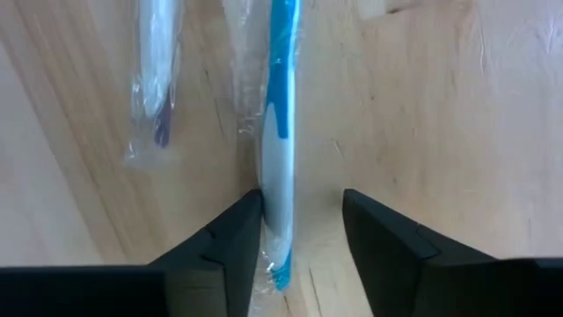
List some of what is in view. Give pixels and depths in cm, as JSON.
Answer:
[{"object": "wrapped blue-and-white toothbrush", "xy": [281, 132], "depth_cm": 9.0}]

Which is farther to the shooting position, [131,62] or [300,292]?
[300,292]

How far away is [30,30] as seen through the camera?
0.269 ft

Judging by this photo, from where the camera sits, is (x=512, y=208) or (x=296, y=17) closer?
(x=296, y=17)

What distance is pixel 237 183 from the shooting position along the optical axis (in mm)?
96

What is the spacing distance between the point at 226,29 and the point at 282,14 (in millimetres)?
17

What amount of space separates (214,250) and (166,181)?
41 mm

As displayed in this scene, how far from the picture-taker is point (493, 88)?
0.095 m

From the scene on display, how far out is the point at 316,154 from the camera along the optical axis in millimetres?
95

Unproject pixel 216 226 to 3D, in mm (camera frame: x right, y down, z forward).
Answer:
(-16, 18, 73)

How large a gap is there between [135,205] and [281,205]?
1.95 inches

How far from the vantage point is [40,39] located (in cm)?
8.2

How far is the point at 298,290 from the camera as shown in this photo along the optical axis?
0.106m

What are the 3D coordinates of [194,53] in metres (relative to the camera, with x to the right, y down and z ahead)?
(-0.026, -0.031, 0.085)

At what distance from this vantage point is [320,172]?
3.82 inches

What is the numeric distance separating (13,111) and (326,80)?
9.7cm

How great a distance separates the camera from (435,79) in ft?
0.309
